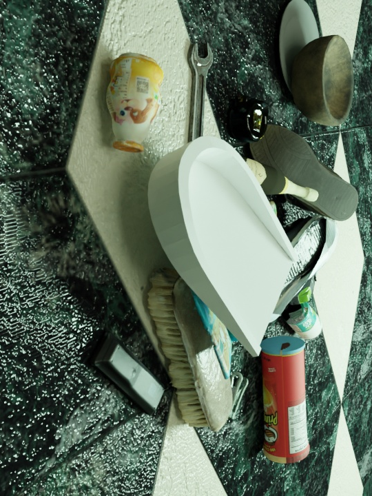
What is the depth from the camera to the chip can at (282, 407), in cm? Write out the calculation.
Edges: (283, 336), (287, 463)
Real size across the line of sight ≈ 23.3 cm
Apparent size = √((287 − 283)² + (463 − 336)²) = 127 px
Focal length ≈ 630 px
Distance = focal length × real size ÷ apparent size = 630 × 23.3 ÷ 127 = 115.6 cm
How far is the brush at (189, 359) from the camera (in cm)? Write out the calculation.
Edges: (165, 269), (215, 430)
Real size across the line of sight ≈ 24.0 cm
Apparent size = √((215 − 165)² + (430 − 269)²) = 169 px
Distance = focal length × real size ÷ apparent size = 630 × 24.0 ÷ 169 = 89.5 cm
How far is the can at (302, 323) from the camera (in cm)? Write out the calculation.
Edges: (296, 309), (312, 339)
Real size across the line of sight ≈ 6.6 cm
Apparent size = √((312 − 296)² + (339 − 309)²) = 34 px
Distance = focal length × real size ÷ apparent size = 630 × 6.6 ÷ 34 = 122.3 cm
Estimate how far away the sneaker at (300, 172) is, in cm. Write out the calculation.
Edges: (260, 139), (345, 220)
Real size across the line of sight ≈ 20.9 cm
Apparent size = √((345 − 260)² + (220 − 139)²) = 117 px
Distance = focal length × real size ÷ apparent size = 630 × 20.9 ÷ 117 = 112.5 cm
